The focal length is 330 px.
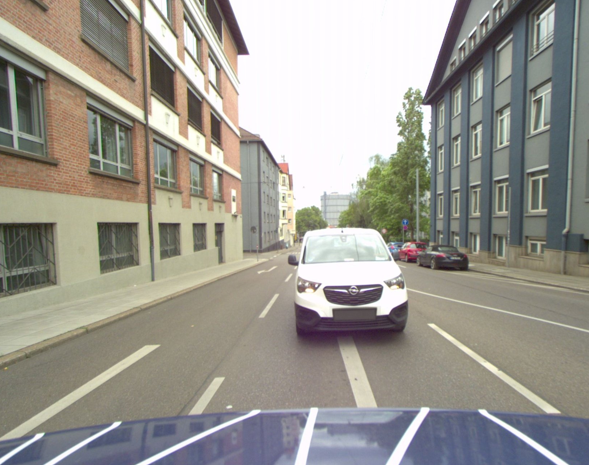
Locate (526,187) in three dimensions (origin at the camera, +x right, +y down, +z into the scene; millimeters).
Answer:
(11527, -2232, 15673)

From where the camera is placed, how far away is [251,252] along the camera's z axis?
40.8 m

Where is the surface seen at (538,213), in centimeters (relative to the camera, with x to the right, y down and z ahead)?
(1169, -88, 1501)

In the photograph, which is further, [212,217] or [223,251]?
[223,251]

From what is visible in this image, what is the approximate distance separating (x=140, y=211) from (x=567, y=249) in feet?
55.5

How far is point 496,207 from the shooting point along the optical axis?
731 inches

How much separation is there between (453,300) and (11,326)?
10.1 metres

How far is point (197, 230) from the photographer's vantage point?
734 inches

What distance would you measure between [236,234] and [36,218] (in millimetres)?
18888

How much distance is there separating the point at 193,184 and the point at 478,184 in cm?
1746

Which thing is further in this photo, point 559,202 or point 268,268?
point 268,268

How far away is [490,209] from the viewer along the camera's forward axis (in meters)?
18.8

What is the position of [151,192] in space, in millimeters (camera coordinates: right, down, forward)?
(-5640, -1558, 13538)

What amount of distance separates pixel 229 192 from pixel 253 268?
6574 millimetres

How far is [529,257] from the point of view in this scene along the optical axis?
1563 cm

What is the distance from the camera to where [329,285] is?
4.79m

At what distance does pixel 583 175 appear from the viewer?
480 inches

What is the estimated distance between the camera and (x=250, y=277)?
16.4 metres

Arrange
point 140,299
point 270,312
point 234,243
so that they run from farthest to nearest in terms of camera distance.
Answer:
point 234,243, point 140,299, point 270,312

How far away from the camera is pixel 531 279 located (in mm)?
12724

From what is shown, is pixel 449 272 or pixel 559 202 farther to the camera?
pixel 449 272

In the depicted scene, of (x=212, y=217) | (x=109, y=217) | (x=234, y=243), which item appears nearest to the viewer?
(x=109, y=217)

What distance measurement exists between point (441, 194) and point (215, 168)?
18.4 meters
